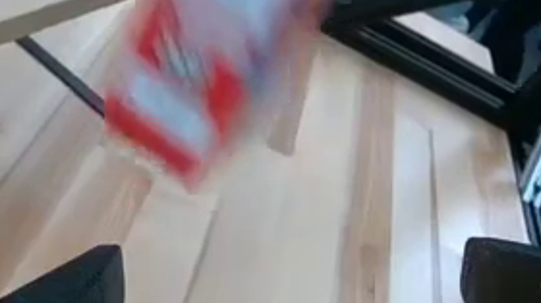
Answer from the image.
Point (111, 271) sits 3.8in from the camera.
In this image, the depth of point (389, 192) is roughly 20.2in.
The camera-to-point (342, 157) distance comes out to 20.5in.
